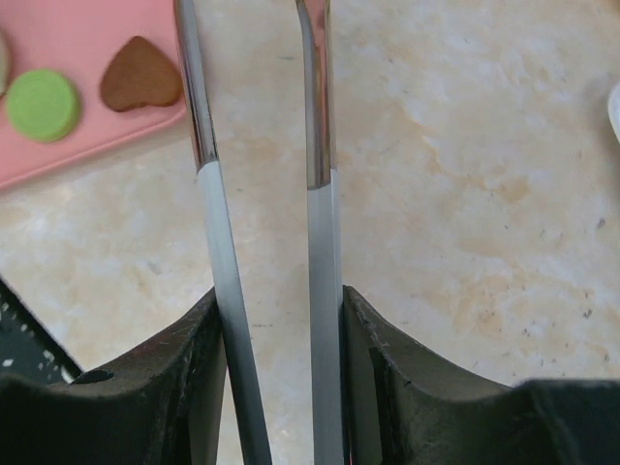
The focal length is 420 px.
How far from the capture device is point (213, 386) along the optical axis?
0.326 ft

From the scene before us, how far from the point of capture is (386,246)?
0.26 meters

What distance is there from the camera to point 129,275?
261mm

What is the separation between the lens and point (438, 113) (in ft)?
0.87

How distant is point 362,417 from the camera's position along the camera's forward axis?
9.2 cm

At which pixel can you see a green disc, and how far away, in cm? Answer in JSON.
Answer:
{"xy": [42, 104], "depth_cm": 25.4}

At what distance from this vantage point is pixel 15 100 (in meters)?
0.25

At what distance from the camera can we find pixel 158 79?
253 mm

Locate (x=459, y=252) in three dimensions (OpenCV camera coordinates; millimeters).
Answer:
(93, 12, 263)

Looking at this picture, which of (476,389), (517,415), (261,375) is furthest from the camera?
(261,375)

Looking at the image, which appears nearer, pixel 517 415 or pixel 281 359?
pixel 517 415

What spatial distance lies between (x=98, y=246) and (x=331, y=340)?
0.653 ft

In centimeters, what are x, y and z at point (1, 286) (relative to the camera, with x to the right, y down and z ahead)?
(-19.8, 3.5, 26.1)

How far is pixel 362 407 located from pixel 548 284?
0.22 m

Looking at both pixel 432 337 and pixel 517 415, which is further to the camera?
pixel 432 337

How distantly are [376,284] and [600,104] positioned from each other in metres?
0.18

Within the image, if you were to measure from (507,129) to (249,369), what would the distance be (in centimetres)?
23.3

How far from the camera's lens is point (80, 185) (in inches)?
10.34
